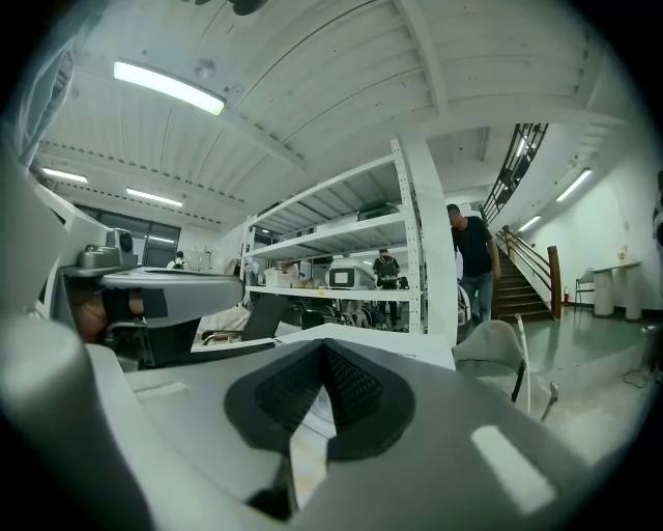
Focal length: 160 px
[request] Could you work out the distance between point (296, 149) and point (191, 305) in cm? A rough figure will do. Write numbers in words.
[reply] Two hundred forty centimetres.
[request] Distance between point (367, 142) and point (259, 177) please
In cm, please. A rough figure will do. Write numbers in words.
[reply] One hundred eighty-six centimetres.
[request] Tell me if point (191, 305) is nearer to the camera than 15 centimetres.
[reply] Yep.
[request] Does point (296, 149) appear deeper in the image than point (262, 136)?
[reply] Yep.
[request] Distance, point (432, 328) to point (262, 136) in cm? A rough figure will do. Write numbers in words.
[reply] Two hundred fifty-two centimetres.
[request] Give me the range from the camera to point (367, 142). In cm, please. A rough figure will do. Write numbers in words.
[reply] One hundred sixty-two centimetres.
